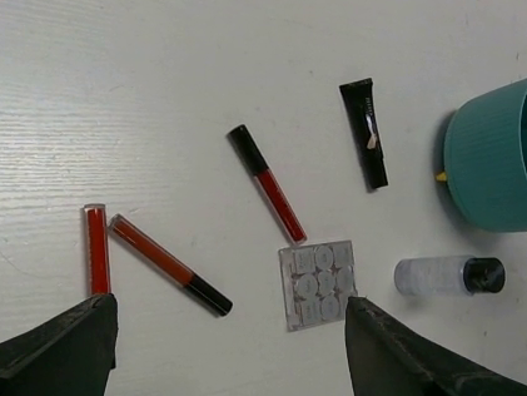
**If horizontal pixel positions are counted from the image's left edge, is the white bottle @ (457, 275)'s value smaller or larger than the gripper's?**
larger

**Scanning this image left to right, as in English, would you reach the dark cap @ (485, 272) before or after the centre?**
after

